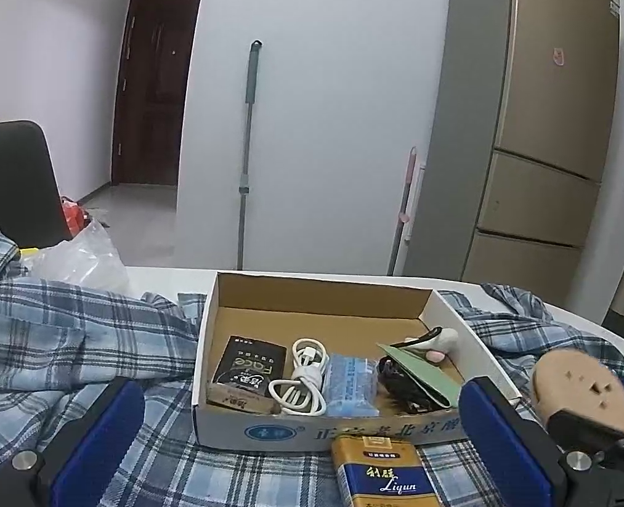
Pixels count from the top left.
[request] Is it more than 310 cm from the camera to pixel column 376, row 31?
[reply] nope
[request] I'm wondering how far pixel column 21, row 201 is from pixel column 275, row 126.
[reply] The distance is about 90.7 cm.
[request] Please report the distance between the lens and pixel column 21, row 201.
[reply] About 69.1 cm from the camera.
